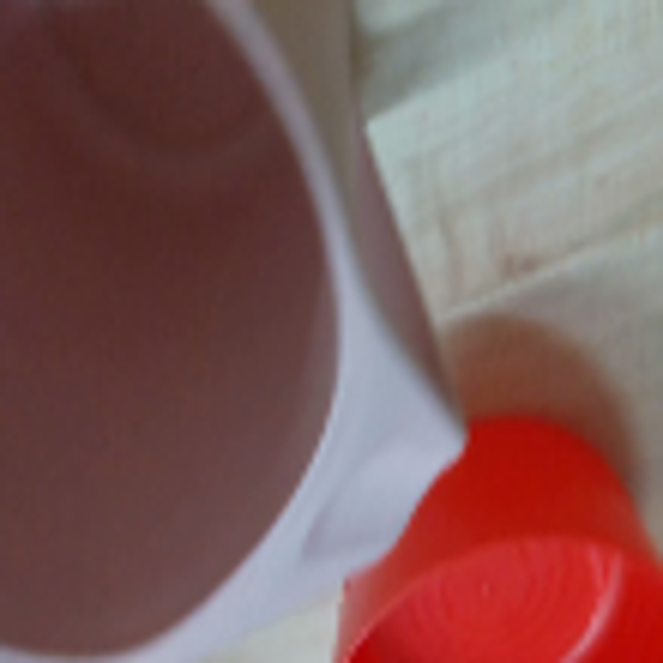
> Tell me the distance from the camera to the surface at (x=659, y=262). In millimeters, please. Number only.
196
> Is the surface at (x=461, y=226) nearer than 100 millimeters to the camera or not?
Nope.
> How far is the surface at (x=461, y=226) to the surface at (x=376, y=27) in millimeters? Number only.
44
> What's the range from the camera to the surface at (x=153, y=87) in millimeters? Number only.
164
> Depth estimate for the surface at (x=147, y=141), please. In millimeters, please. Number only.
168
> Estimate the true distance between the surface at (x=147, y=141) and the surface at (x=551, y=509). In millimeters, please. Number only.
116
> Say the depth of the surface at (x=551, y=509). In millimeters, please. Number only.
182
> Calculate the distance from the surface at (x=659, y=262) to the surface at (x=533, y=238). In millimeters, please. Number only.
35
